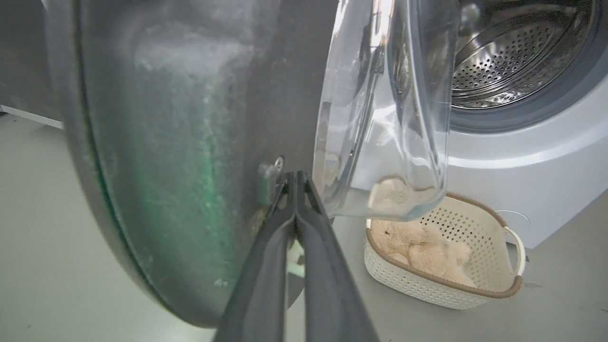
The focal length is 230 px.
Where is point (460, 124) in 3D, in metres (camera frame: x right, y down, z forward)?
(0.335, -0.087, 0.482)

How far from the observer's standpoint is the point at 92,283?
21.96 inches

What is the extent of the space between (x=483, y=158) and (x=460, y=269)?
243mm

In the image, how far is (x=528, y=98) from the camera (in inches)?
16.25

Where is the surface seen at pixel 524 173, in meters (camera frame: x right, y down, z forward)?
(0.466, 0.016, 0.466)

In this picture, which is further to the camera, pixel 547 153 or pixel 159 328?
pixel 159 328

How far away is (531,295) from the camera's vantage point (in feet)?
1.701

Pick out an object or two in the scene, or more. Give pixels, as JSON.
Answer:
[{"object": "small metal latch", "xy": [268, 178]}]

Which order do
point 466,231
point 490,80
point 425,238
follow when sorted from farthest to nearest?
point 466,231
point 425,238
point 490,80

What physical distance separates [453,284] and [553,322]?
1.085ft

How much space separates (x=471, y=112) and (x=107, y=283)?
3.087ft

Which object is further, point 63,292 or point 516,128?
point 63,292

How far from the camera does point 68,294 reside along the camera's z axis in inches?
21.51

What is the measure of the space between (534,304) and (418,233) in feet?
1.100

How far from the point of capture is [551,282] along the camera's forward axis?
1.760ft

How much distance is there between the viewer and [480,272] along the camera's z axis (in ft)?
1.714

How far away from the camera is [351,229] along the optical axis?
2.140 feet

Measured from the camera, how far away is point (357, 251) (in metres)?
0.610
